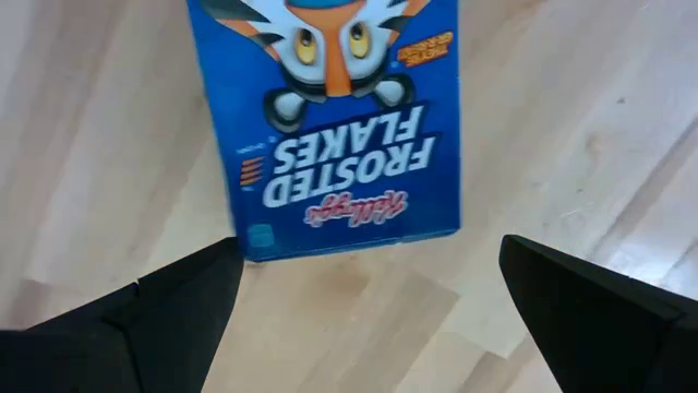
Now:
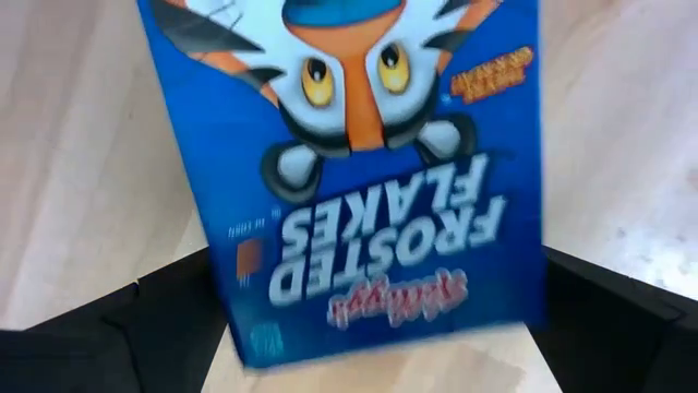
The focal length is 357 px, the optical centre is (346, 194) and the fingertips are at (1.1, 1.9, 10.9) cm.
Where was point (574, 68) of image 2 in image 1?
[500, 53]
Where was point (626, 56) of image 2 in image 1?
[540, 46]
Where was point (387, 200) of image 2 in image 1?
[351, 135]
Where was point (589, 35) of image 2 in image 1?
[512, 28]
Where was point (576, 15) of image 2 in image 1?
[504, 13]
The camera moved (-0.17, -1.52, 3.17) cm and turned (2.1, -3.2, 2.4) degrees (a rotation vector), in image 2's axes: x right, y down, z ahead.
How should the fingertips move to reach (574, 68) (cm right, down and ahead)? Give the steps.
Same point in image 1: (500, 53)
Lens distortion: small
Corrected for the turn = (500, 53) rotated by (-2.1, 3.2, -2.4) degrees = (516, 58)
Parallax in x = 516 − 574 = -58 px
Pixels from centre = 516 − 346 = 170 px
Depth = (focal length × move right − pixels from centre × move ahead) ÷ parallax = (357 × (-0.17) − 170 × 3.17) ÷ (-58) = (-60.69 − 538.9) ÷ (-58) = -599.59 ÷ (-58) = 10.3 cm
Right of the camera = (x − centre x) × depth ÷ focal length = (574 − 346) × 10.3 ÷ 357 = 6.6 cm
Down from the camera = (y − centre y) × depth ÷ focal length = (68 − 194) × 10.3 ÷ 357 = -3.6 cm
Offset = (right, down, depth) − fingertips = (6.6, -3.6, 10.3) − (1.1, 1.9, 10.9) = (5.5, -5.5, -0.6) cm
Would closing now pinch that exact spot? no
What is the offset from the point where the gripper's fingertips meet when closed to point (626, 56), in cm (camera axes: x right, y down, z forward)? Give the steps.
Same point in image 1: (540, 46)
Lens distortion: small
Corrected for the turn = (540, 46) rotated by (-2.1, 3.2, -2.4) degrees = (557, 48)
Parallax in x = 557 − 626 = -69 px
Pixels from centre = 557 − 346 = 211 px
Depth = (focal length × move right − pixels from centre × move ahead) ÷ parallax = (357 × (-0.17) − 211 × 3.17) ÷ (-69) = (-60.69 − 668.87) ÷ (-69) = -729.56 ÷ (-69) = 10.6 cm
Right of the camera ≈ 8.5 cm
Down from the camera ≈ -4.2 cm
Offset = (right, down, depth) − fingertips = (8.5, -4.2, 10.6) − (1.1, 1.9, 10.9) = (7.4, -6.1, -0.3) cm
Would closing now pinch that exact spot? no
